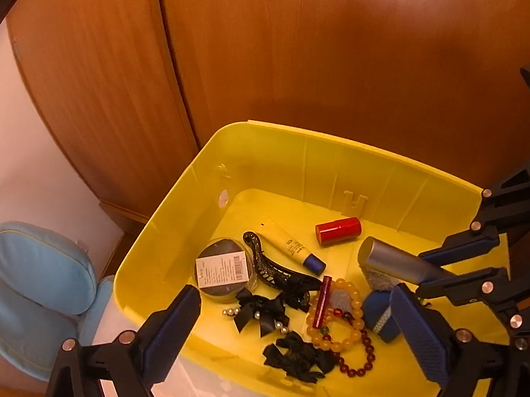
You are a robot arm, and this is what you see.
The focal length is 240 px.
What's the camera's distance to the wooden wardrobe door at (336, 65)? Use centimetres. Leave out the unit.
23.5
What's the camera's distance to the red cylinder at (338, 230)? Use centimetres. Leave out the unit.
28.2
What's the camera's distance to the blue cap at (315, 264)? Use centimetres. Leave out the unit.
26.5
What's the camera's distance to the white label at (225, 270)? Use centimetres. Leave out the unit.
25.4
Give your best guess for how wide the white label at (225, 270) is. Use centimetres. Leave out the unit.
3.5
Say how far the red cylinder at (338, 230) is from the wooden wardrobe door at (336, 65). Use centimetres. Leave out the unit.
20.2
